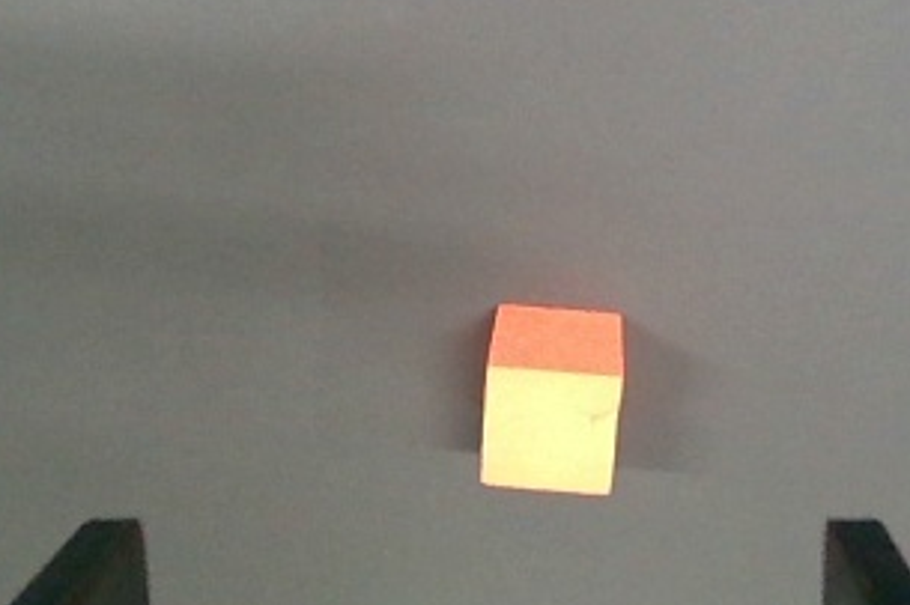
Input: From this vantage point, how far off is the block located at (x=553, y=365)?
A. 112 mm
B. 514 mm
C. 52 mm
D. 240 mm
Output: B.
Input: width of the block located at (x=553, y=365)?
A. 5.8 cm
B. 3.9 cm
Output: A.
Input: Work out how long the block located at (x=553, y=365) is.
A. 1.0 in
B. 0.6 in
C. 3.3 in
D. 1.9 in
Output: C.
